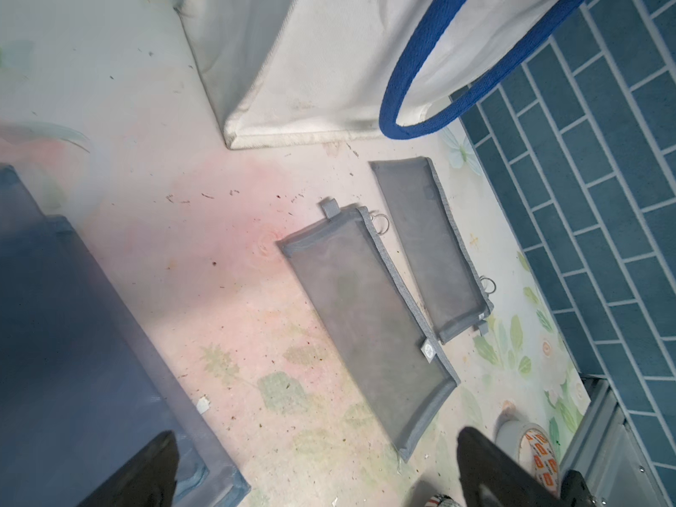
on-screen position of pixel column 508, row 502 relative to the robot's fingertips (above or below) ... below
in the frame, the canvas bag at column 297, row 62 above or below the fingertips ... above
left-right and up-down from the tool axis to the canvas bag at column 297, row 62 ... 1.6 centimetres left, 12.4 centimetres up
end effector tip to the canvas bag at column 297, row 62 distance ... 23.6 centimetres
